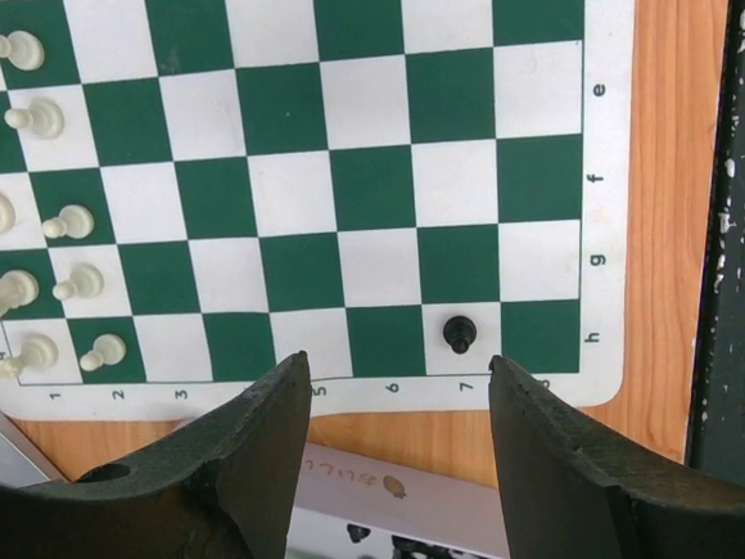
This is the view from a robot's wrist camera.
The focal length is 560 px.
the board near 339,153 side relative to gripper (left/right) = left
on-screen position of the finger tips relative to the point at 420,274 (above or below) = below
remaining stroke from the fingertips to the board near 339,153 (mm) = 126
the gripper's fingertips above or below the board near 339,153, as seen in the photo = below
